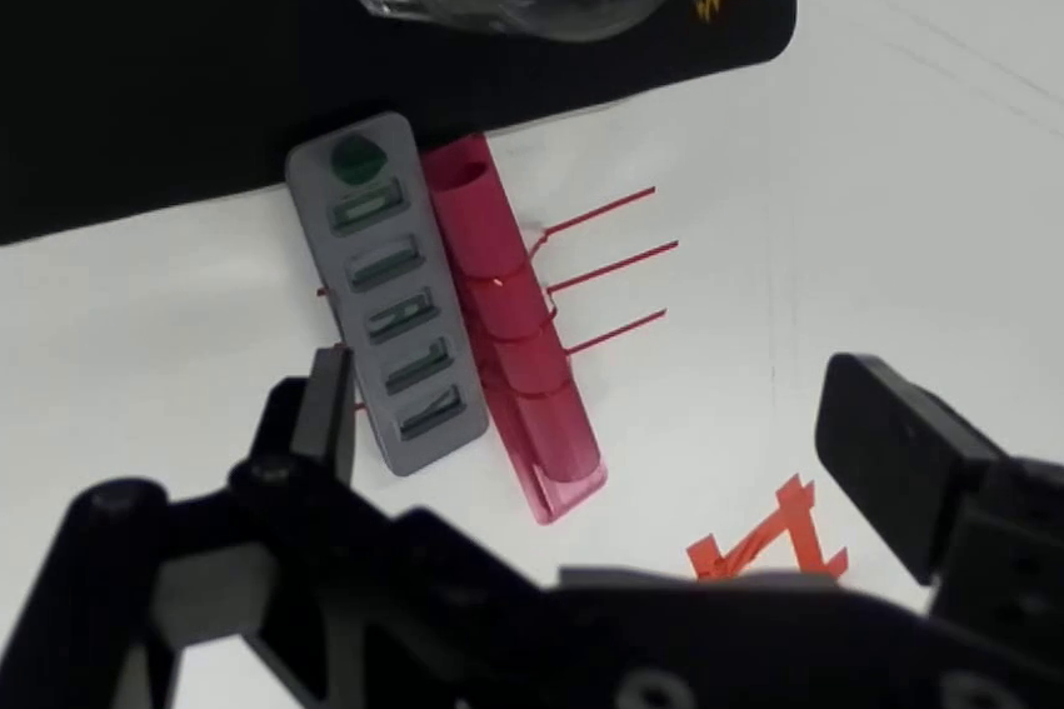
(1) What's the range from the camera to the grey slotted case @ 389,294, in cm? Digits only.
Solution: 33.7
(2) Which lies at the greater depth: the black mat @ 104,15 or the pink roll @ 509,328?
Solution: pink roll
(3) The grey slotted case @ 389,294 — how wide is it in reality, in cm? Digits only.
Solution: 5.0
